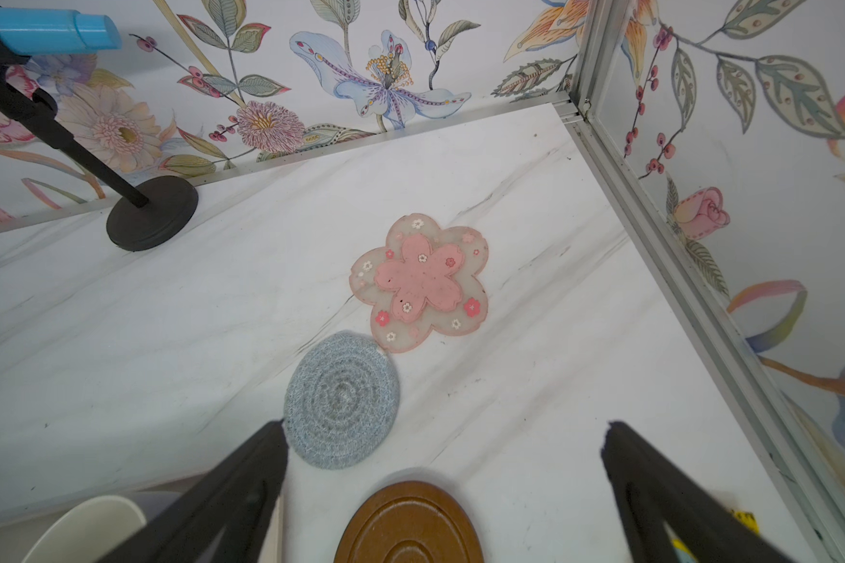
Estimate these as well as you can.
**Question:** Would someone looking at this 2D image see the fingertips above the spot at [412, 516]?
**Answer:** Yes.

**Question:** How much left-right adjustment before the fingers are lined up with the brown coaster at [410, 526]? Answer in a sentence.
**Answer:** Compared with the fingertips, the brown coaster sits off to the side by 21 millimeters to the left.

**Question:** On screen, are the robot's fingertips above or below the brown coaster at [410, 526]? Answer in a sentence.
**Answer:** In the picture, the robot's fingertips are above the brown coaster at [410, 526].

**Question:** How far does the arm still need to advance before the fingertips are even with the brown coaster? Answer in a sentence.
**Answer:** To be level with the brown coaster, the gripper must still advance 68 millimeters.

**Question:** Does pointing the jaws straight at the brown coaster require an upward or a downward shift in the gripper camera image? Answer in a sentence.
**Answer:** Per the wrist feed, pointing the jaws at the brown coaster needs a move down.

